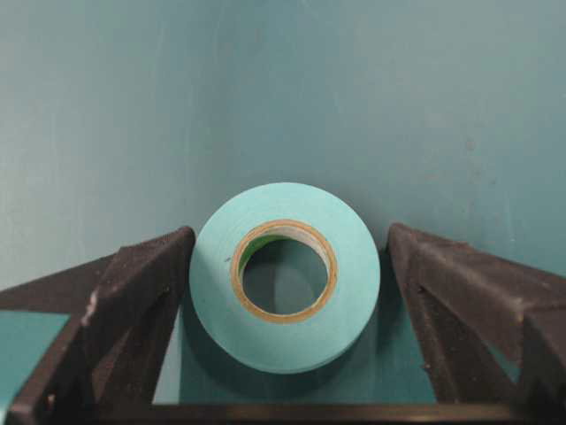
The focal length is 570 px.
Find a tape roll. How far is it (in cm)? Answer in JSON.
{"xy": [295, 343], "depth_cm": 15.3}
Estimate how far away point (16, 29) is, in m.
0.207
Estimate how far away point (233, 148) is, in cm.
18.6
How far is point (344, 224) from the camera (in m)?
0.164
